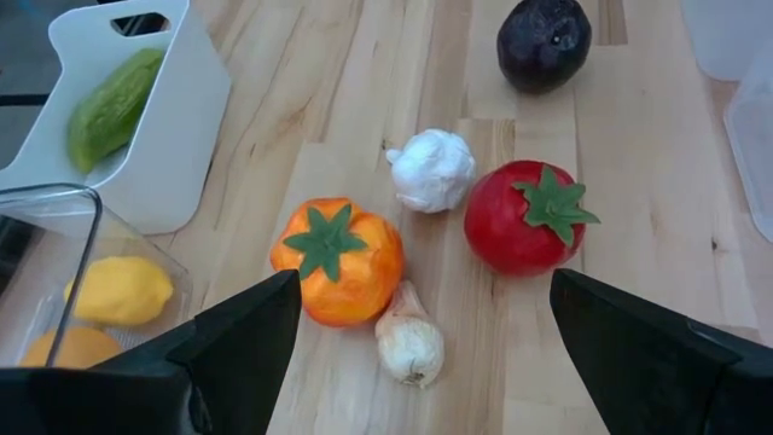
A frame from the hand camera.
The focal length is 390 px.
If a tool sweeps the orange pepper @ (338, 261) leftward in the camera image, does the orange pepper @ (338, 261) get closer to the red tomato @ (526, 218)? No.
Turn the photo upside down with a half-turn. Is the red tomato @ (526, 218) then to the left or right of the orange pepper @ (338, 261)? Left.
